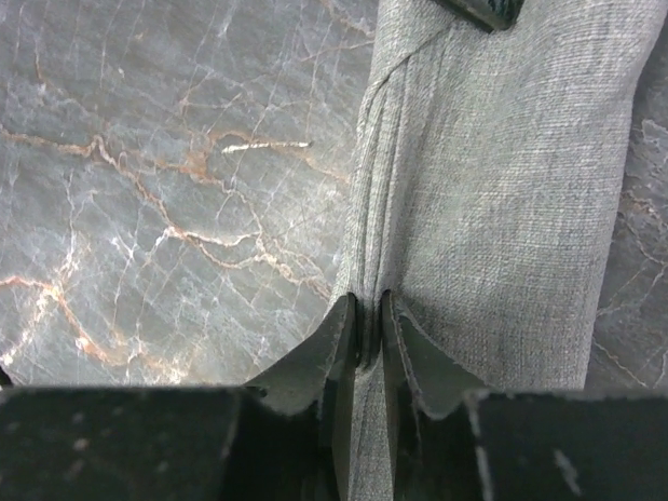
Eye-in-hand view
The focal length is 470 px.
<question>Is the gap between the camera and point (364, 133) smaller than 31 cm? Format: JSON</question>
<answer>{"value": true}</answer>
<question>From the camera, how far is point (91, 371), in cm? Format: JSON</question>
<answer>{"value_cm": 20.5}</answer>
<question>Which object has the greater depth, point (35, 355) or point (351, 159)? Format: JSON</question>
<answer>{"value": "point (35, 355)"}</answer>
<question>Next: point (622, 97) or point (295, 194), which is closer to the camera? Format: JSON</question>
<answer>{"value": "point (622, 97)"}</answer>
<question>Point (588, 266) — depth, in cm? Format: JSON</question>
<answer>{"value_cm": 12.8}</answer>
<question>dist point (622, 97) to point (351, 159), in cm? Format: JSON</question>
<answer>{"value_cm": 8.3}</answer>
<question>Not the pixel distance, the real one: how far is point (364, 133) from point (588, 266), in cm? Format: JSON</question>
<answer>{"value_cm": 7.8}</answer>
